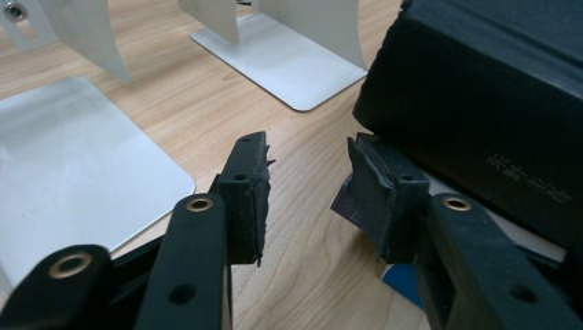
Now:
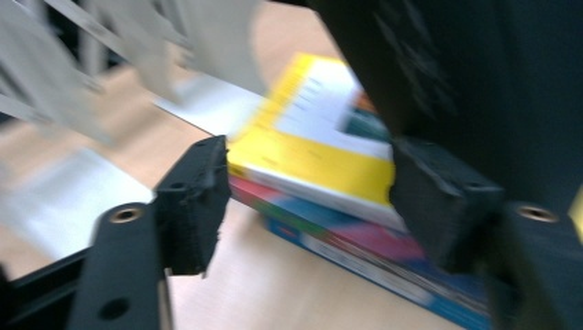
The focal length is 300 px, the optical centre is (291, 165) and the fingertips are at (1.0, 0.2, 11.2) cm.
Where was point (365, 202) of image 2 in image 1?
out of view
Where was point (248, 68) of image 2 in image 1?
[346, 31]
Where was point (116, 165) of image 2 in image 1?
[126, 113]
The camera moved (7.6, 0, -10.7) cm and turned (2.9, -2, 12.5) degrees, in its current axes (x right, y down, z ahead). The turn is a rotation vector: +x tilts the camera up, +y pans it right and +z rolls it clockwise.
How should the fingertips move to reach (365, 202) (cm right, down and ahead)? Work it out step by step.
Same point in image 1: out of view, so can't triangulate
Depth by eye: about 17.9 cm
Right of the camera = (x - centre x) * depth / focal length = (365 - 291) * 17.9 / 300 = 4.4 cm
Down from the camera = (y - centre y) * depth / focal length = (202 - 165) * 17.9 / 300 = 2.2 cm
Offset = (right, down, depth) - fingertips = (4.4, 2.2, 17.9) - (1.0, 0.2, 11.2) = (3.4, 2.0, 6.7) cm
Between the fingers? no
